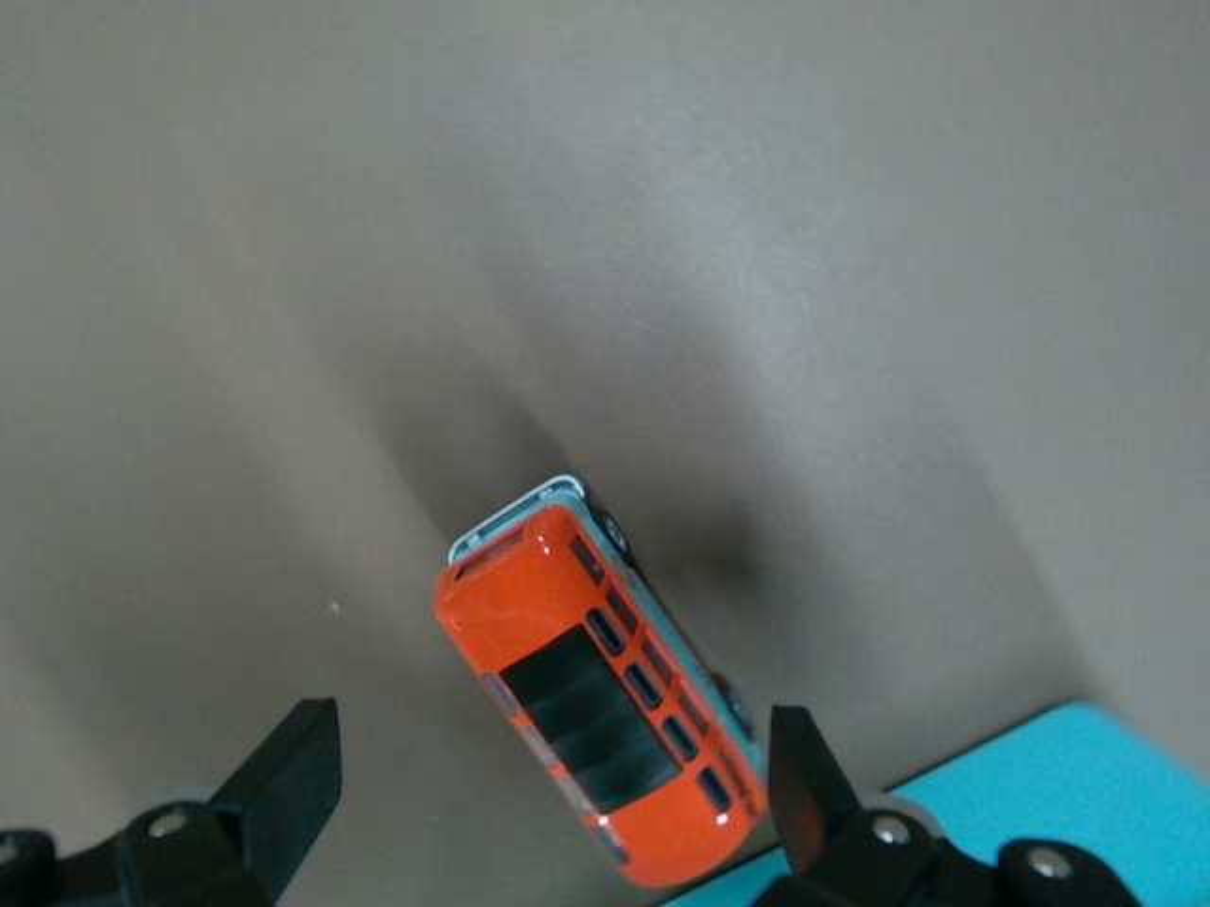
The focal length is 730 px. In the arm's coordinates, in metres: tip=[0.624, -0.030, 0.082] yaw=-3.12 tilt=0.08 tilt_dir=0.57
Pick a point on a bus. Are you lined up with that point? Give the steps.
Bus: at (605, 718)
Going straight down, the gripper lands at: (574, 669)
Gap right in the image ~ 0.008 m
Gap up in the image ~ -0.013 m
Image right, in the arm's axes = (cos(yaw), sin(yaw)) = (cos(-3.12), sin(-3.12)) = (-1.000, -0.022)
Image up, in the arm's axes = (-sin(yaw), cos(yaw)) = (0.022, -1.000)
Move = gap right * image right + gap up * image up = 0.008 * (-1.000, -0.022) + (-0.013) * (0.022, -1.000) = (-0.008, 0.013) m
Target = tip + move = (0.624, -0.030) + (-0.008, 0.013) = (0.616, -0.017) m
Length of the move = sqrt((-0.008)**2 + 0.013**2) = 0.015 m
Lined up (within 0.02 m)? 0.015 < 0.02, so yes
